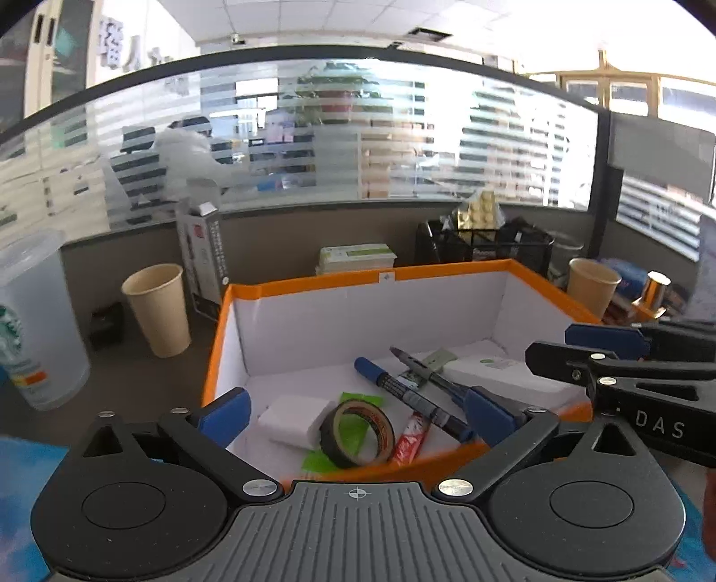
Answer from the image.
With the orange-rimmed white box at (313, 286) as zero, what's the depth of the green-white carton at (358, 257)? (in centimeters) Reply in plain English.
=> I'd say 13.9cm.
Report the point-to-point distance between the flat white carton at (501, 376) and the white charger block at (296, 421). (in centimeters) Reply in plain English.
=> The distance is about 16.6cm.
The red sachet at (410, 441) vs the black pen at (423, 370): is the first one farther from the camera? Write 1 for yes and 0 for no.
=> 0
